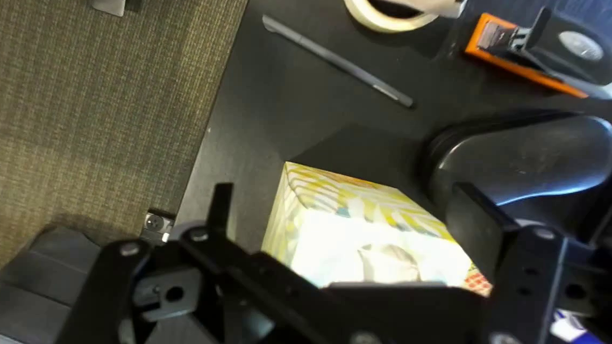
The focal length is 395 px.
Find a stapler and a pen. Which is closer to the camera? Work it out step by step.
Stapler: at (532, 52), depth: about 28.2 cm
Pen: at (338, 62), depth: about 34.9 cm
Depths: 28.2 < 34.9
Answer: stapler
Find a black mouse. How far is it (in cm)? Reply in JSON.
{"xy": [526, 154], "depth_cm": 33.2}
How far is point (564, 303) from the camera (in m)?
0.12
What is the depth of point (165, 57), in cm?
105.1
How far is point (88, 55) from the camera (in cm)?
104.0
